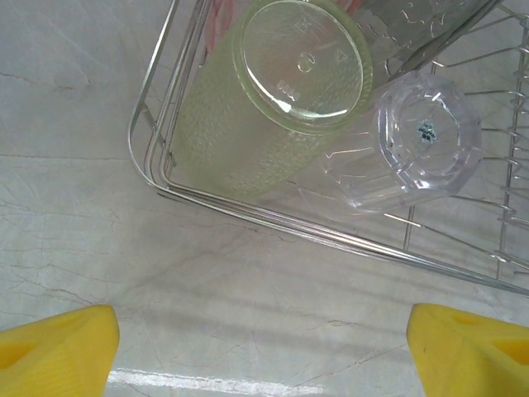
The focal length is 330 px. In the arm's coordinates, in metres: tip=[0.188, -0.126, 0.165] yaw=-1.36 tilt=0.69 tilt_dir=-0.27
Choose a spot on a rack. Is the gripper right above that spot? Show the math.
Rack: at (500, 268)
Spot straight below the gripper: (187, 277)
Error right in the picture ≈ 0.311 m
Error up in the picture ≈ -0.002 m
Picture right, in the arm's axes = (cos(yaw), sin(yaw)) = (cos(-1.36), sin(-1.36)) = (0.209, -0.978)
Picture up, in the arm's axes = (-sin(yaw), cos(yaw)) = (0.978, 0.209)
Move = error right × picture right + error up × picture up = 0.311 × (0.209, -0.978) + (-0.002) × (0.978, 0.209) = (0.063, -0.305) m
Target = tip + move = (0.188, -0.126) + (0.063, -0.305) = (0.251, -0.431) m
Distance to move = √(0.063² + (-0.305)²) = 0.311 m
Lined up (within 0.02 m)? 0.311 ≥ 0.02, so no
